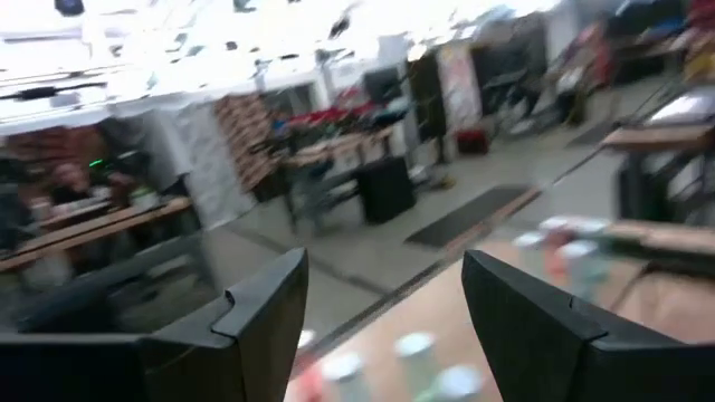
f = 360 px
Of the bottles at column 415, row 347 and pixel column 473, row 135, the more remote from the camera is pixel column 473, row 135.
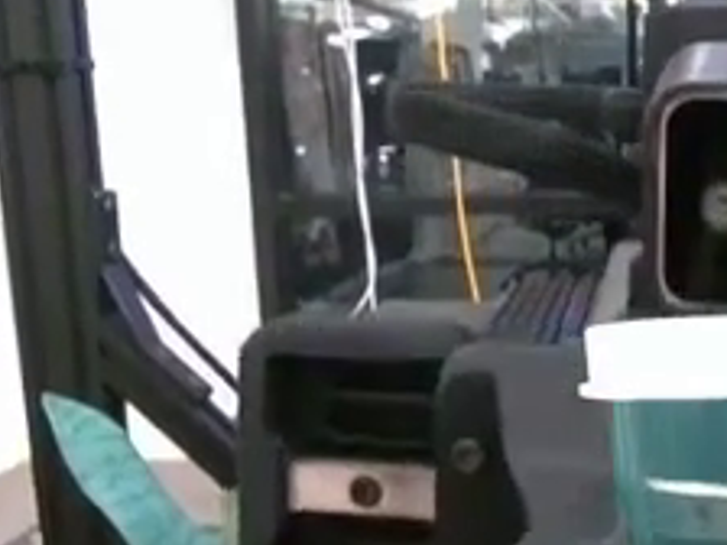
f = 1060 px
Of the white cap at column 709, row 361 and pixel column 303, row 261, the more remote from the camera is pixel column 303, row 261.
